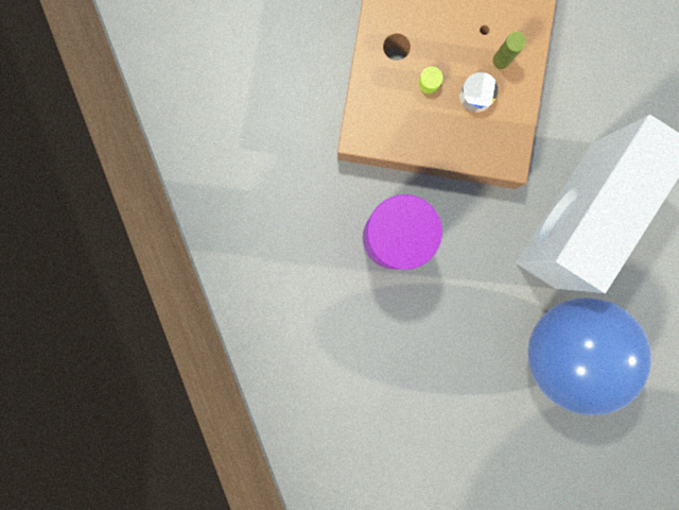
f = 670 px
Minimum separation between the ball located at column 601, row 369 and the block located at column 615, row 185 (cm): 0.4
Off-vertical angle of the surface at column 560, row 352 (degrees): 43
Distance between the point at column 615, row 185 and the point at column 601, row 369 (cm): 8.2
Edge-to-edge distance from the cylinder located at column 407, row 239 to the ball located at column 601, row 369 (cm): 6.5
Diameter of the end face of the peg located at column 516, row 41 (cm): 0.9
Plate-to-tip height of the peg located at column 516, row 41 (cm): 2.8
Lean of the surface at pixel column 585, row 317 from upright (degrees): 40
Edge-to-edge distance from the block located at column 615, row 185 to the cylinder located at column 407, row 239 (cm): 4.9
